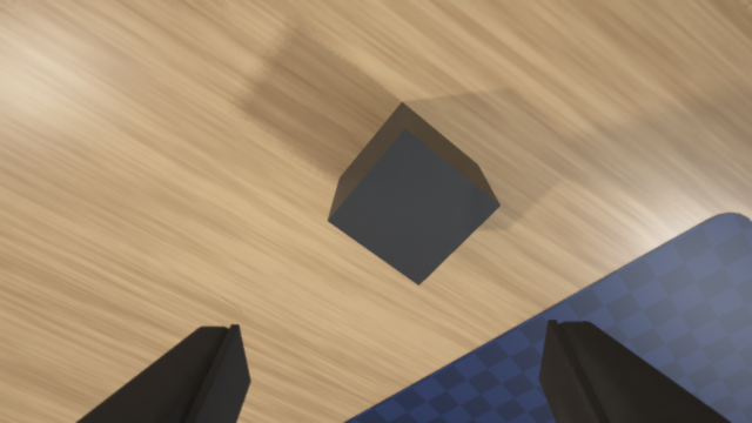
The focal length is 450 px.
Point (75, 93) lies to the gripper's left.
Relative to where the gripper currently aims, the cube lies one centimetre to the right and one centimetre up.
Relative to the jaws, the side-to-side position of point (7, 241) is nineteen centimetres to the left.
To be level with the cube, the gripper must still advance seven centimetres.
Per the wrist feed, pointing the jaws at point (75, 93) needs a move up.
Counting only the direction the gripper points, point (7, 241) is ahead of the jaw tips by eleven centimetres.
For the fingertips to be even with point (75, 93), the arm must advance eleven centimetres.
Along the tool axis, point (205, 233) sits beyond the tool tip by eleven centimetres.
